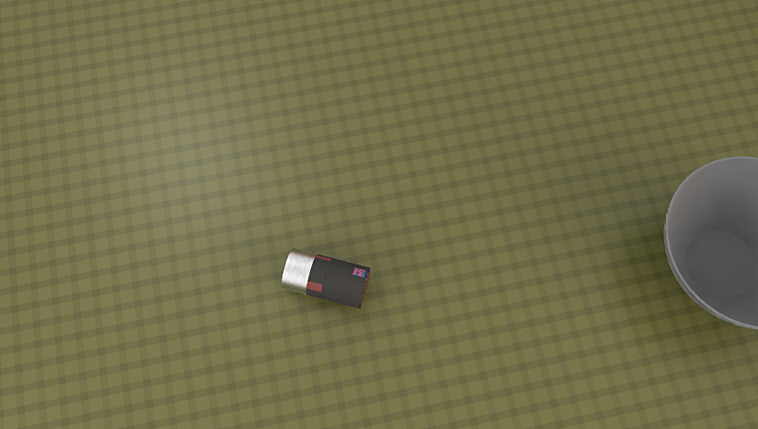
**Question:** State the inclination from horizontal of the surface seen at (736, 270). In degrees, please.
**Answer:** 0

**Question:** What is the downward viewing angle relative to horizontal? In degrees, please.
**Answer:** 71

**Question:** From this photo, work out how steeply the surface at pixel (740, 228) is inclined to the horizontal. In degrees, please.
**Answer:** 49

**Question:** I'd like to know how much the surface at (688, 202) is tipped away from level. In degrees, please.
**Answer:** 58

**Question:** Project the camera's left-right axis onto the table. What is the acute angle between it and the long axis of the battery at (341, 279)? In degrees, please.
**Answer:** 15

